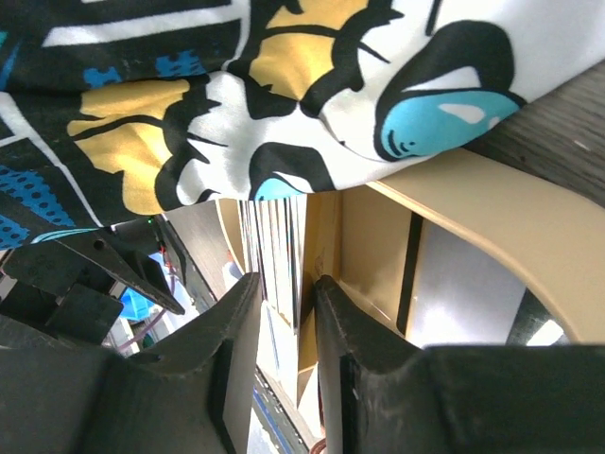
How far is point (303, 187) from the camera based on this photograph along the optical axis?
0.111m

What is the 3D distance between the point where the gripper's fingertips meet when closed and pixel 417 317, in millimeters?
52

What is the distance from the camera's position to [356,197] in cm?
16.7

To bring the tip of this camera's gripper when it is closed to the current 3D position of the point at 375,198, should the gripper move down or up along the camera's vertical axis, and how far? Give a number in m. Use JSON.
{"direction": "up", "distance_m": 0.031}

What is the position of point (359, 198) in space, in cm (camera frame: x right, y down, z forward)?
(2.3, -1.2, 16.5)

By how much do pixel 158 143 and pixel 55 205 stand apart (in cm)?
3.2

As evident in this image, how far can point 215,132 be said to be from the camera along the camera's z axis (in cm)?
10.4

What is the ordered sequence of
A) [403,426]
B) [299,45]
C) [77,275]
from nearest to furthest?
[403,426] → [299,45] → [77,275]

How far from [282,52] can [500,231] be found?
0.064 m

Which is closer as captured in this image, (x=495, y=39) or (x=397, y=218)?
(x=495, y=39)

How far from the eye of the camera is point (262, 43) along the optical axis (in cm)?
8.7

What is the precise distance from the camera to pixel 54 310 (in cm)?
31.5

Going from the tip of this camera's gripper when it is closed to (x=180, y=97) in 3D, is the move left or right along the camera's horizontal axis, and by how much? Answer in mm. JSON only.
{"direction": "left", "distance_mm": 23}

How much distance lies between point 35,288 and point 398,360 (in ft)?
1.057

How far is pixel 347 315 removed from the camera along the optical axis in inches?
3.96

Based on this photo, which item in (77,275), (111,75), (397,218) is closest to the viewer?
(111,75)

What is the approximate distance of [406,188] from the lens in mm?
100

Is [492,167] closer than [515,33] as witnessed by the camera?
No

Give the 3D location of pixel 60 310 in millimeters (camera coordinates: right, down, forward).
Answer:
(-191, 66, 315)

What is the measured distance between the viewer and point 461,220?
89 millimetres

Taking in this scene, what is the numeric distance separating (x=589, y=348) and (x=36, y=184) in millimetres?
112

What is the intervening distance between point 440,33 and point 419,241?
8.1 centimetres

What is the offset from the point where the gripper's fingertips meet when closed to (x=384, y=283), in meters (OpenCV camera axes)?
(0.040, 0.003, 0.021)

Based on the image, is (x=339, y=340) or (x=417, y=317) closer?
(x=339, y=340)

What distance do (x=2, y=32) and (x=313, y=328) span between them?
0.130 metres

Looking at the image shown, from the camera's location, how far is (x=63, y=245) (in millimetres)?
306

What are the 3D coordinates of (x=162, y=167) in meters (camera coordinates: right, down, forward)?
(-0.038, -0.016, 0.111)
